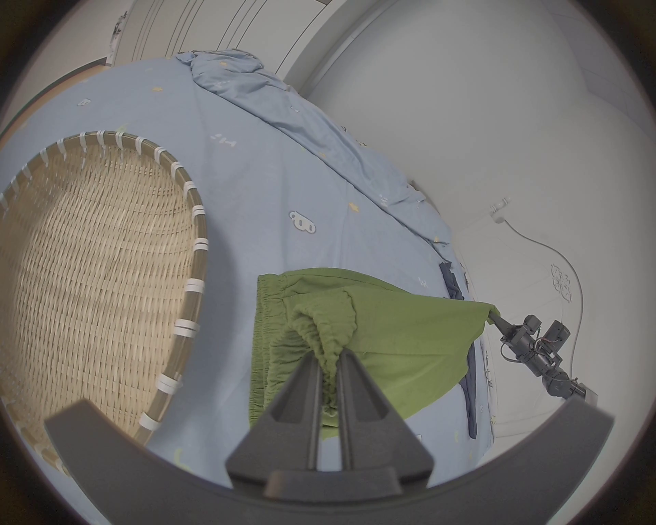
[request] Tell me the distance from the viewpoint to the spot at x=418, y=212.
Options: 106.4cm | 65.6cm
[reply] 65.6cm
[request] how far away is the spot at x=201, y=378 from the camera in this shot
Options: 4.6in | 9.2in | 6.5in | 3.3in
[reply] 4.6in
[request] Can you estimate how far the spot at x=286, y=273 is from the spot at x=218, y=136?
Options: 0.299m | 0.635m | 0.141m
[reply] 0.299m
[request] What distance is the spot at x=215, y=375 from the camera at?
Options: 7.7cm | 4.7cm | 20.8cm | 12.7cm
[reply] 12.7cm
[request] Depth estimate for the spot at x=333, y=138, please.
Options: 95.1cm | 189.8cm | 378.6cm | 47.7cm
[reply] 47.7cm
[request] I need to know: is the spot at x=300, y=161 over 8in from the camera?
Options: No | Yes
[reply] Yes
